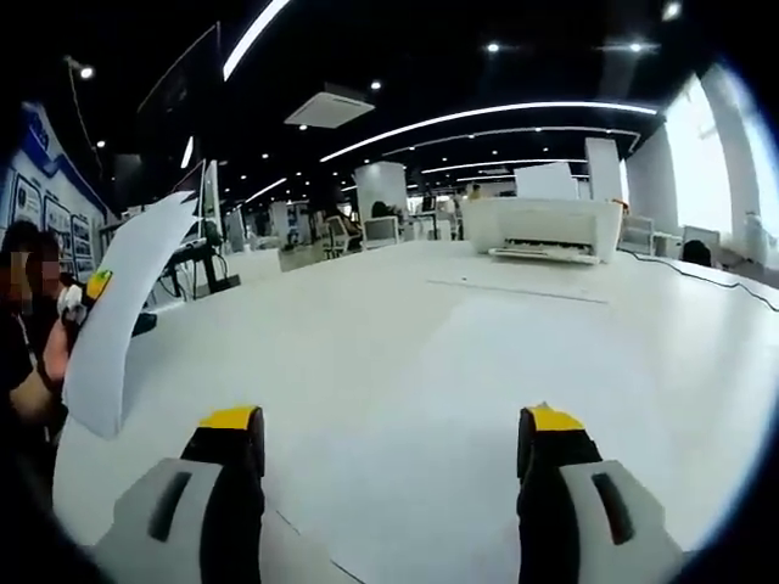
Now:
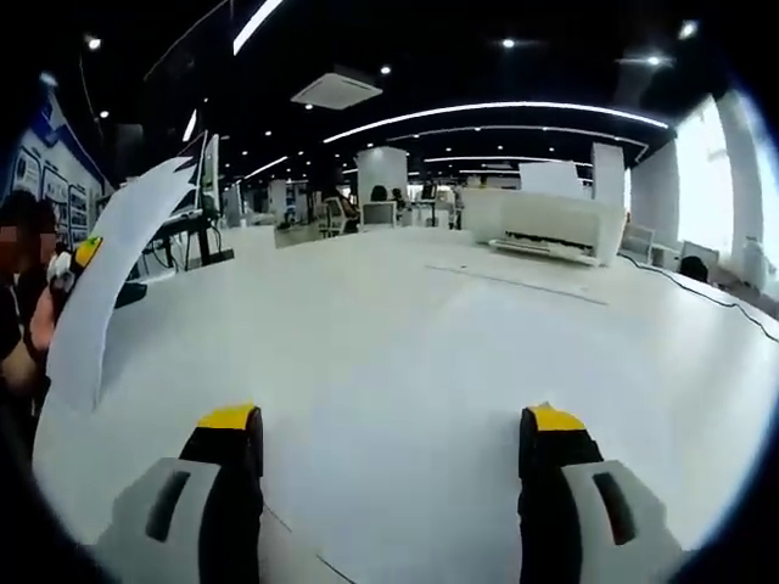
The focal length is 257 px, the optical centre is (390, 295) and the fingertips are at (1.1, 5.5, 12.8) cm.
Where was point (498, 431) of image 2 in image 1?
[499, 435]
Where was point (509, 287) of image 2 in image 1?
[509, 295]
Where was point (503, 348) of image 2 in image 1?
[503, 356]
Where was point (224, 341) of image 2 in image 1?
[237, 366]
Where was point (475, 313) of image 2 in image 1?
[476, 324]
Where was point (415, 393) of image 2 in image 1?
[419, 405]
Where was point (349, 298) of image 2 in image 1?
[356, 319]
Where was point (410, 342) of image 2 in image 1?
[414, 357]
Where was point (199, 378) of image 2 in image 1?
[213, 401]
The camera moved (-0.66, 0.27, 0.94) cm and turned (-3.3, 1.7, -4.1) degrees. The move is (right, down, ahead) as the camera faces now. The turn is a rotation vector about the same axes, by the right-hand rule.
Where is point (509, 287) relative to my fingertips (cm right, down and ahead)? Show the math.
In image 1: (509, 295)
Lens distortion: small
Without the rotation = (509, 295) rotated by (3.3, -1.7, 4.1) degrees = (500, 288)
Parallax in x = 500 − 509 = -9 px, too small to triangulate
Depth ≈ 31.0 cm
Right of the camera ≈ 15.6 cm
Down from the camera ≈ -1.0 cm
Offset = (right, down, depth) − fingertips = (15.6, -1.0, 31.0) − (1.1, 5.5, 12.8) = (14.5, -6.5, 18.2) cm
Would closing now pinch that exact spot? no
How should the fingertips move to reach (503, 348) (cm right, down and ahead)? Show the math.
In image 1: (503, 356)
Lens distortion: small
Without the rotation = (503, 356) rotated by (3.3, -1.7, 4.1) degrees = (489, 347)
Parallax in x = 489 − 503 = -14 px
Pixels from centre = 489 − 390 = 99 px
Depth = (focal length × move right − pixels from centre × move ahead) / parallax = (257 × (-0.66) − 99 × 0.94) / (-14) = (-169.62 − 93.06) / (-14) = -262.68 / (-14) = 18.8 cm
Right of the camera ≈ 9.0 cm
Down from the camera ≈ 4.2 cm
Offset = (right, down, depth) − fingertips = (9.0, 4.2, 18.8) − (1.1, 5.5, 12.8) = (7.9, -1.3, 6.0) cm
Would closing now pinch that exact spot? no
